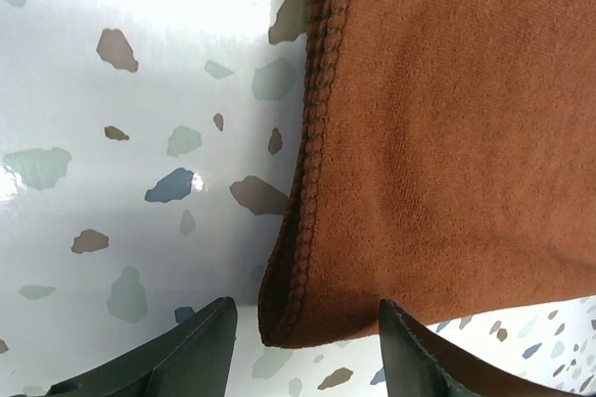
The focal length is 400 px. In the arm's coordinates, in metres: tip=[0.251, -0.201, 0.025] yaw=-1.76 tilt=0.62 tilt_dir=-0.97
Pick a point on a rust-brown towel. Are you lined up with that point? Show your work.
Rust-brown towel: at (471, 177)
Going straight down, the gripper lands at: (305, 306)
Error right in the image ~ 0.079 m
Error up in the image ~ 0.040 m
Image right, in the arm's axes = (cos(yaw), sin(yaw)) = (cos(-1.76), sin(-1.76)) = (-0.188, -0.982)
Image up, in the arm's axes = (-sin(yaw), cos(yaw)) = (0.982, -0.188)
Move = error right * image right + error up * image up = 0.079 * (-0.188, -0.982) + 0.040 * (0.982, -0.188) = (0.024, -0.085) m
Goal = tip + move = (0.251, -0.201) + (0.024, -0.085) = (0.275, -0.286) m
Length of the move = sqrt(0.024**2 + (-0.085)**2) = 0.088 m
Lined up (within 0.02 m)? 0.088 >= 0.02, so no
